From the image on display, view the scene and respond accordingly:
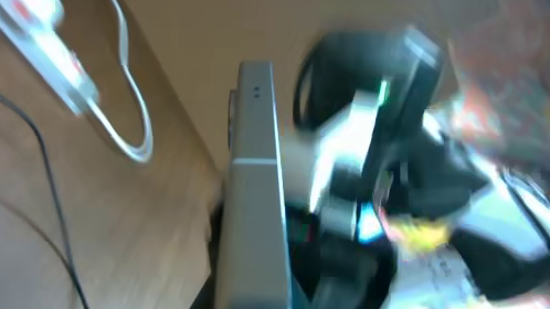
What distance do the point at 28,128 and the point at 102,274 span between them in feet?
0.55

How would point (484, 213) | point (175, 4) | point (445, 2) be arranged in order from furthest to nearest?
point (445, 2), point (175, 4), point (484, 213)

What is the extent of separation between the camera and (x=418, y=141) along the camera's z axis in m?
0.26

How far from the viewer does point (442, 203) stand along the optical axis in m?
0.26

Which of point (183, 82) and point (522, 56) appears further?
point (522, 56)

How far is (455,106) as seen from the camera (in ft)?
7.93

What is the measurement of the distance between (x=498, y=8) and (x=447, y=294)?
751 mm

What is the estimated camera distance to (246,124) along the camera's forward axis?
10.1 cm

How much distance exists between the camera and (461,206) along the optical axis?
26.2cm

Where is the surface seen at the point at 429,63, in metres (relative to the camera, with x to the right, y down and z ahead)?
(0.085, -0.050, 0.204)

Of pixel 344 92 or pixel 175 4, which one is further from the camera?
pixel 175 4

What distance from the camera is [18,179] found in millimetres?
303

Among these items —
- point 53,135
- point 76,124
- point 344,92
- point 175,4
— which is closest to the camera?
point 344,92

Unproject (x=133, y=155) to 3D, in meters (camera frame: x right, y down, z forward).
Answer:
(-0.210, 0.001, 0.514)

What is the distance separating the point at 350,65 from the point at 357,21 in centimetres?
71.1

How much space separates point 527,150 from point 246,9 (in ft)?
8.28

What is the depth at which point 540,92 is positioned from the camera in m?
2.46

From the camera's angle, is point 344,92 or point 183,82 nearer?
point 344,92

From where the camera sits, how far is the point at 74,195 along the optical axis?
36.5cm

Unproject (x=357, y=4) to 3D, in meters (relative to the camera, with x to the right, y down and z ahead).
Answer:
(0.184, -0.338, 0.824)

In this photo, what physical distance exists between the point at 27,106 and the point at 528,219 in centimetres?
50.7

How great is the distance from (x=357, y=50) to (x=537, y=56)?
9.181 feet

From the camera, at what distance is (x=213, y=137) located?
911 mm
